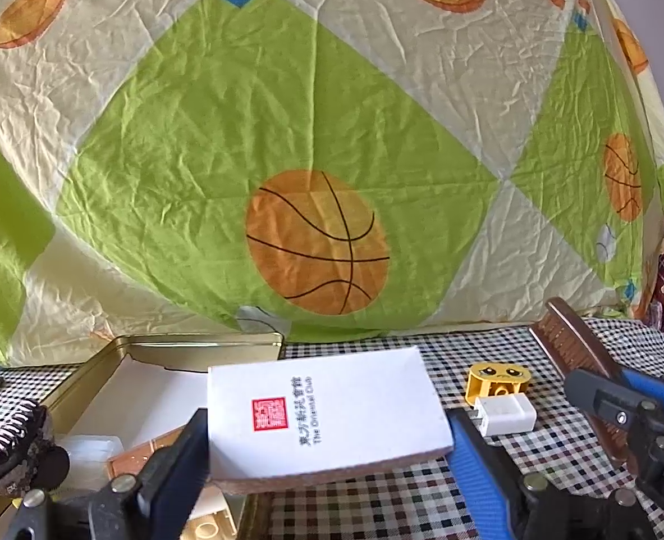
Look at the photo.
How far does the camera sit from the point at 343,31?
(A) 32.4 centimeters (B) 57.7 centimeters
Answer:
A
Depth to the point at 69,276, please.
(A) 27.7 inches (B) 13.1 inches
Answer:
B
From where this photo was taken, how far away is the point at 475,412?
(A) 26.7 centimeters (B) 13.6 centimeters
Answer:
A
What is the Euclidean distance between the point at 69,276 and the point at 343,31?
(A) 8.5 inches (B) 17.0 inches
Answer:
B
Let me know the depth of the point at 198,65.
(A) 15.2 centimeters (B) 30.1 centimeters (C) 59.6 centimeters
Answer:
B
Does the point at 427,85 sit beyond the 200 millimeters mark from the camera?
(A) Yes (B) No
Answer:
A
